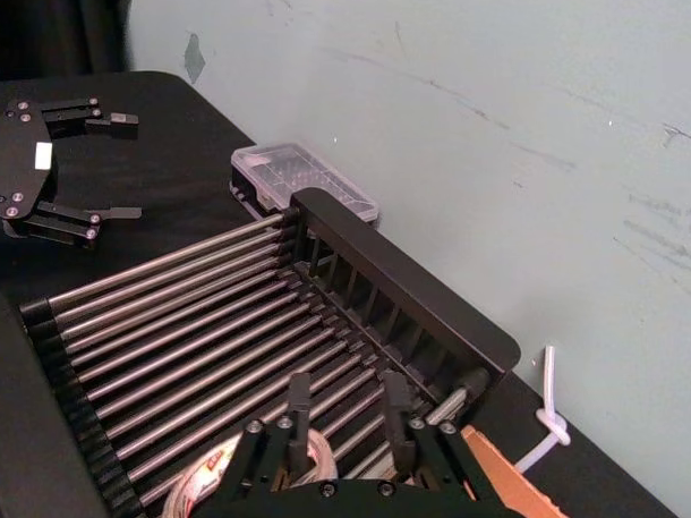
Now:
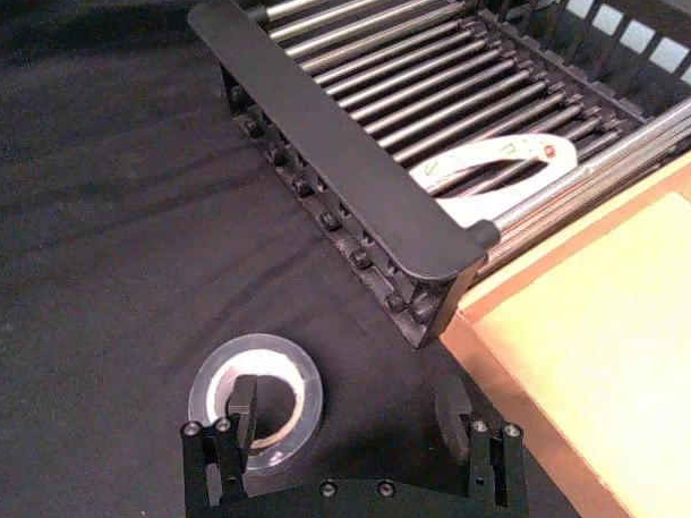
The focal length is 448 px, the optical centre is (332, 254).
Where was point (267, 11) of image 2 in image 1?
[50, 300]
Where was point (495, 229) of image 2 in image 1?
out of view
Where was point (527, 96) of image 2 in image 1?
[329, 357]
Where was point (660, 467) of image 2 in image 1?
out of view
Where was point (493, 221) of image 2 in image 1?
out of view
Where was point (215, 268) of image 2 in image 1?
out of view
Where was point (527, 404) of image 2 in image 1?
out of view
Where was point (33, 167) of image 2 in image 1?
out of view
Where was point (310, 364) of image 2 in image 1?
out of view
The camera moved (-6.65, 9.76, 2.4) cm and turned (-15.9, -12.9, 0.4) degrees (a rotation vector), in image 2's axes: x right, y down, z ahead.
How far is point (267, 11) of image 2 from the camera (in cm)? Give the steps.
Match in image 1: (50, 300)
Lens distortion: small
With the camera's turn undone = (50, 300) rotated by (15.9, 12.9, -0.4) degrees = (174, 177)
Disparity in y = 177 - 11 = 166 px
Pixels from centre = 177 - 254 = -77 px
Depth = (focal length * move down - pixels from centre * move ahead) / disparity = (448 * 9.76 - (-77) * 2.4) / 166 = (4372.48 - (-184.8)) / 166 = 4557.28 / 166 = 27.5 cm
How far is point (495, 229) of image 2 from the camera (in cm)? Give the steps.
Match in image 1: out of view, so can't triangulate
Depth by eye ≈ 17.6 cm
